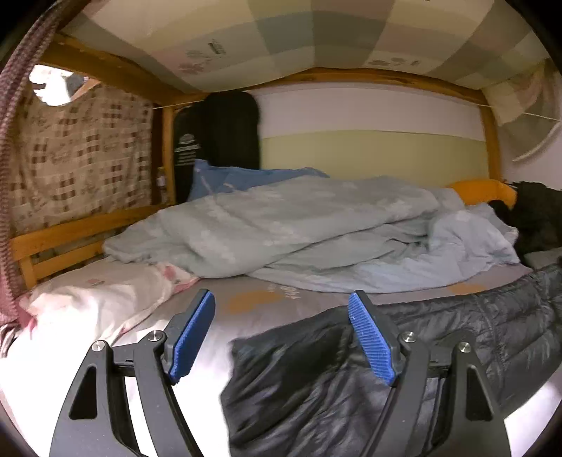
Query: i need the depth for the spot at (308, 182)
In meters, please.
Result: 0.791
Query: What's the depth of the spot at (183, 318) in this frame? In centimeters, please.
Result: 8.1
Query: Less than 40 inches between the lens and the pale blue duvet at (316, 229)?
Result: Yep.
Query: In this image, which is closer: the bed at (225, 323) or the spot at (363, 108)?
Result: bed at (225, 323)
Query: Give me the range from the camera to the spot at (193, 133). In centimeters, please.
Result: 100.3
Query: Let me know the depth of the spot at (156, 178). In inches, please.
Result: 40.5
